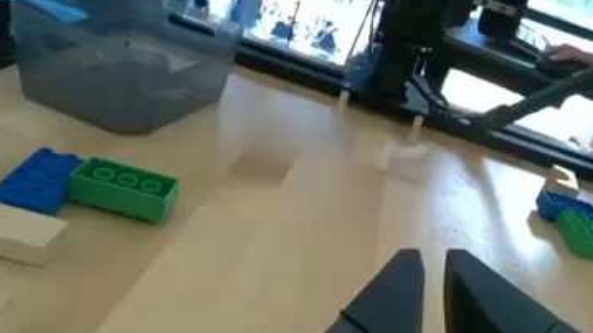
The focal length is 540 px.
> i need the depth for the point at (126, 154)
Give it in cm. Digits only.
48.8
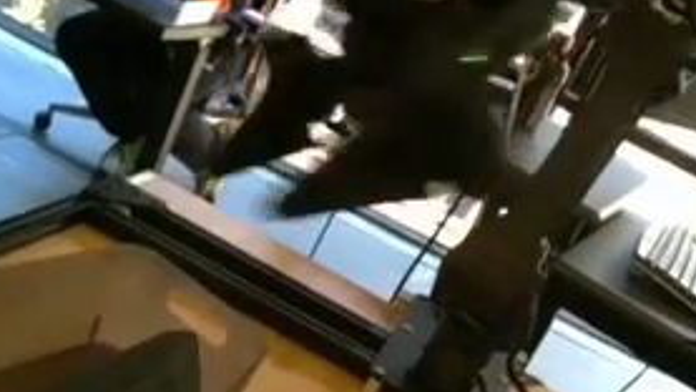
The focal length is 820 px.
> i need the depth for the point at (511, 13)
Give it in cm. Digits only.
41.0
